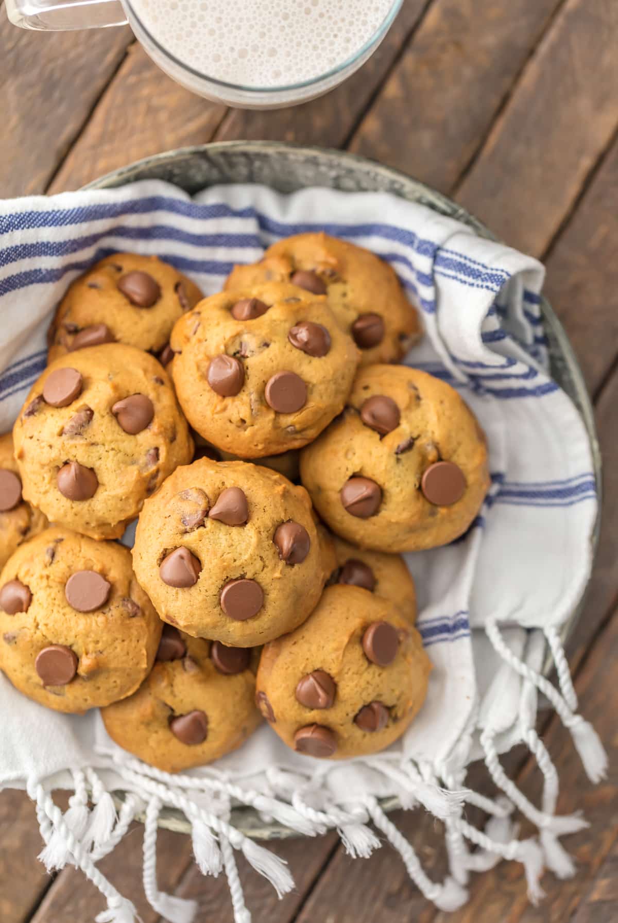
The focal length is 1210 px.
**Question:** The towel fringe at pixel x=557, y=699 — real length (inches)? Reply in plain English.
**Answer:** Looks like 2.5 in.

**Question:** Estimate the distance between the camera and the golden brown cookie top at pixel x=344, y=290. I need it in inches. Reply in plain English.
**Answer:** I'd say 15.6 in.

**Question:** Checking: how far is the golden brown cookie top at pixel x=344, y=290 from the towel fringe at pixel x=557, y=699 (inches)? Reply in plain English.
**Answer:** It's about 6.0 in.

